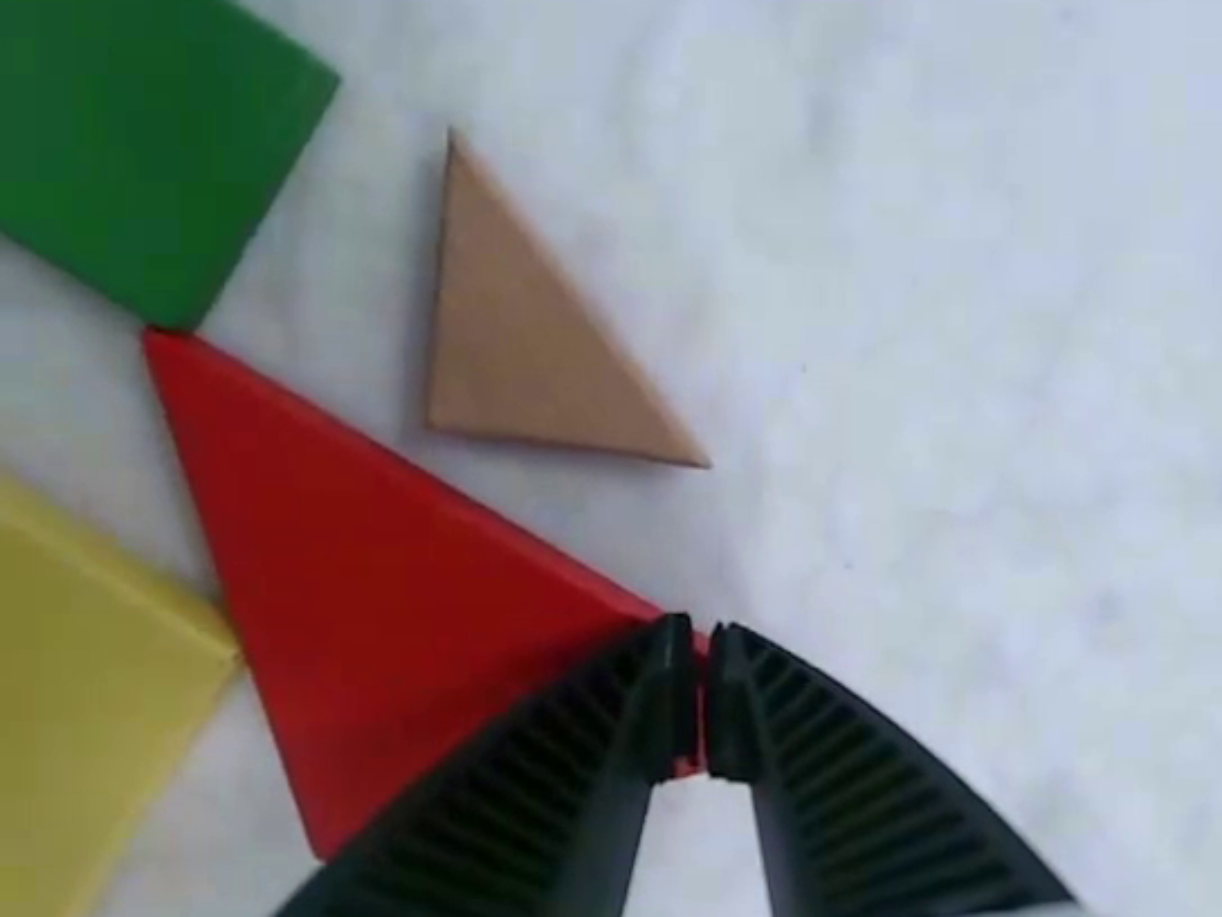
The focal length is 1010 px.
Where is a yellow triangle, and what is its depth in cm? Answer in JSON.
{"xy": [79, 711], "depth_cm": 12.4}
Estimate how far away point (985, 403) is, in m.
0.134
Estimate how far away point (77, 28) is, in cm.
11.0
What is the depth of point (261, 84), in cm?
11.3
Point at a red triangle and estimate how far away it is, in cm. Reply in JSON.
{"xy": [385, 576], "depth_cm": 12.2}
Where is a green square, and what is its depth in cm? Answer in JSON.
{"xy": [147, 124], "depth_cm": 11.2}
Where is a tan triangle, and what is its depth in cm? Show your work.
Position in the image: (529, 338)
Endpoints: (422, 420), (583, 296)
Span in pixels = sqrt((583 - 422)^2 + (420 - 296)^2) = 203 px
True span ≈ 2.4 cm
Distance = focal length * true span / span in pixels = 1010 * 2.4 / 203 = 11.9 cm
